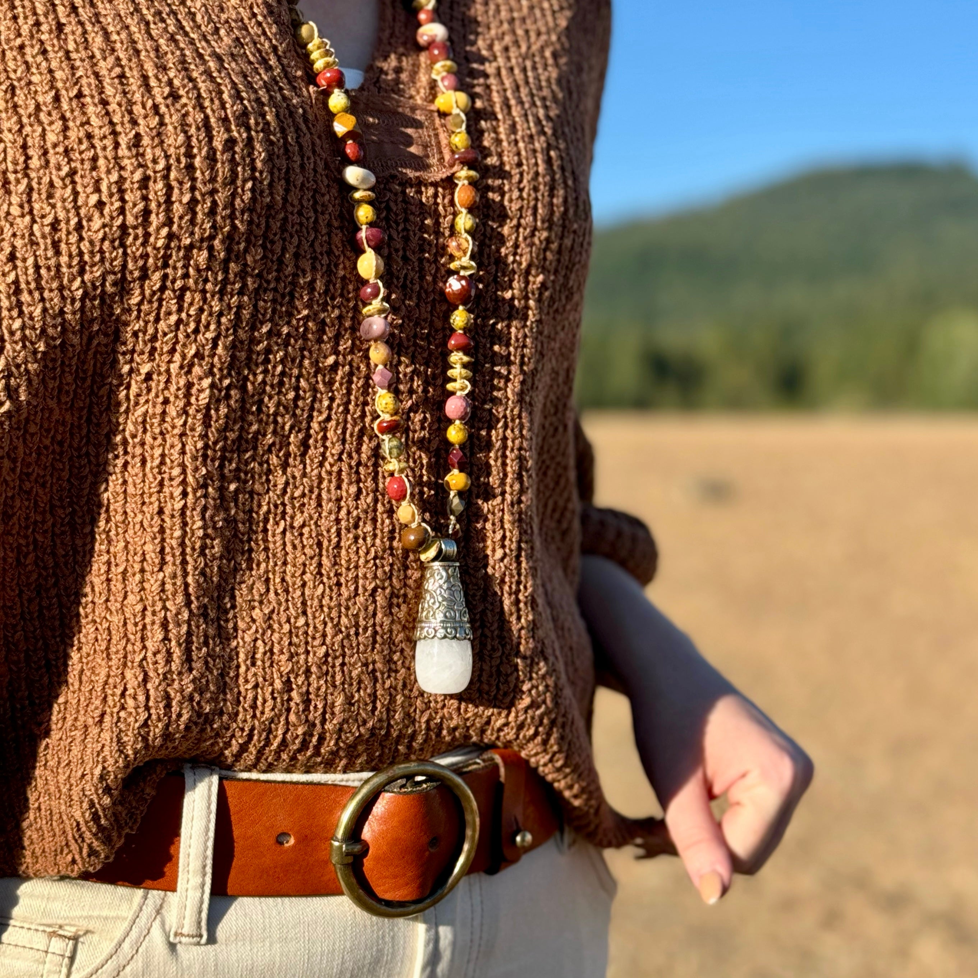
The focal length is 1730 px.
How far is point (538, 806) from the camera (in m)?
0.67
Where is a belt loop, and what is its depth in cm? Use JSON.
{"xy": [196, 854], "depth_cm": 58.7}
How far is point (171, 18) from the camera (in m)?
0.60
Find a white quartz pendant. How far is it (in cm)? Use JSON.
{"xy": [442, 628], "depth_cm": 61.4}
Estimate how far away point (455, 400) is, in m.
0.64
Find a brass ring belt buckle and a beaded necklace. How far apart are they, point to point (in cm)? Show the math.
Brass ring belt buckle: pixel (359, 847), depth ≈ 60.2 cm
Beaded necklace: pixel (376, 327), depth ≈ 61.0 cm
Difference across the image ≈ 18.1 cm
Depth difference = 61.0 - 60.2 = 0.8 cm
Distance = sqrt(difference across the image^2 + depth difference^2) = sqrt(18.1^2 + 0.8^2) = 18.1 cm
